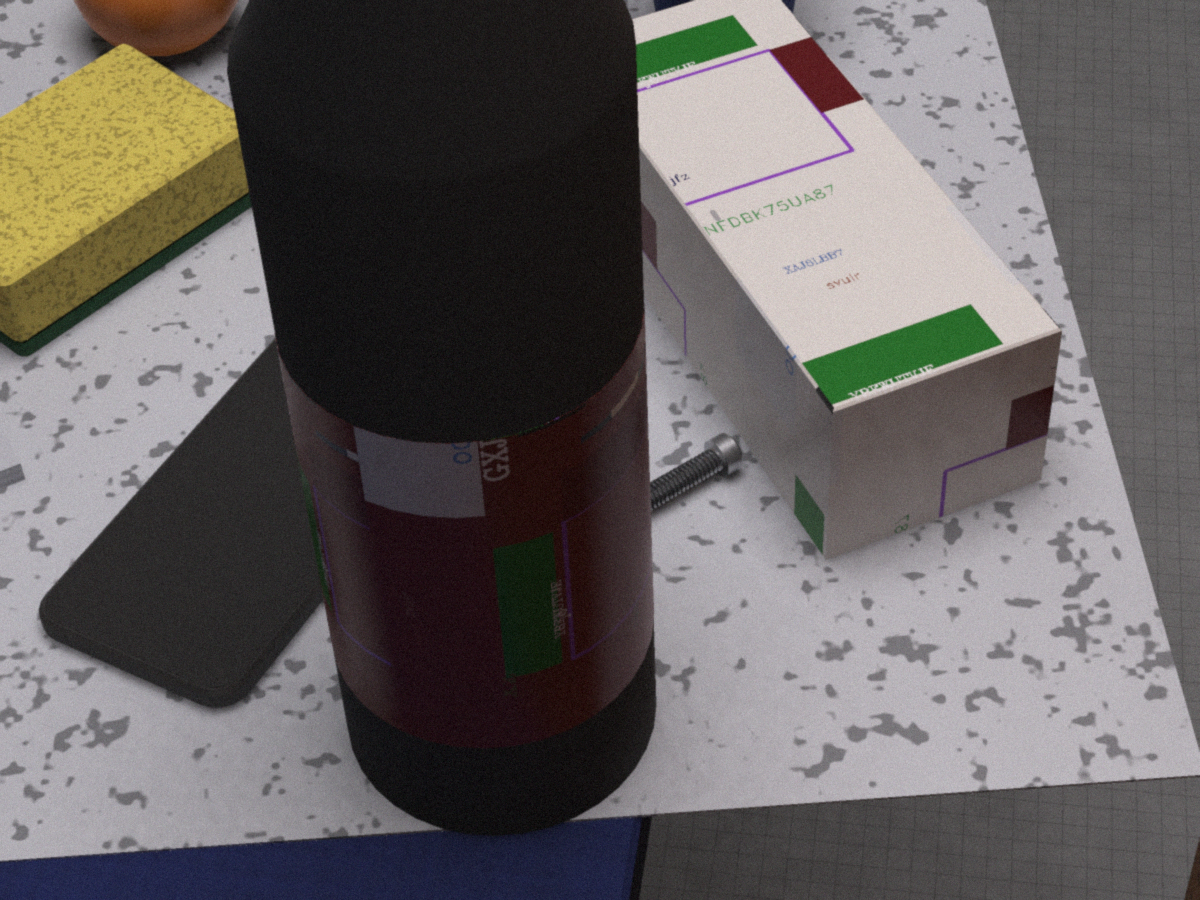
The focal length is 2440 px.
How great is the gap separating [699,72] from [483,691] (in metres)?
0.26

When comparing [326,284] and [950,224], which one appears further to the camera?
[950,224]

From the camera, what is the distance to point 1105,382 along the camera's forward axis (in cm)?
188.0

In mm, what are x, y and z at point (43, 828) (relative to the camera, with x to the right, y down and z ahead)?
(-153, 104, 669)

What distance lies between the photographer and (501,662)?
608 millimetres

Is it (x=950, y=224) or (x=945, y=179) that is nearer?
(x=950, y=224)

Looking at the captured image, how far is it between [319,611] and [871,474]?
167 mm

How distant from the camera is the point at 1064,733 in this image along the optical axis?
2.227 ft

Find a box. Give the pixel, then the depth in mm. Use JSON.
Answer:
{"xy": [829, 282], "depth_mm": 714}

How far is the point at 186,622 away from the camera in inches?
27.84

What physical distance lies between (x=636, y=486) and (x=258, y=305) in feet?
0.82

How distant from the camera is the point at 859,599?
0.71 metres

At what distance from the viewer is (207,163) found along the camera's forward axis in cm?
81.6

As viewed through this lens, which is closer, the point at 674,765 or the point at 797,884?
the point at 674,765

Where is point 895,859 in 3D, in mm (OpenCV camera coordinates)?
(193, 267, 1588)

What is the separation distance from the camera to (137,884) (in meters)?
0.66

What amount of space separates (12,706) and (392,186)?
27.1 centimetres

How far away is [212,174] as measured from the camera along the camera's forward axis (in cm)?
82.1
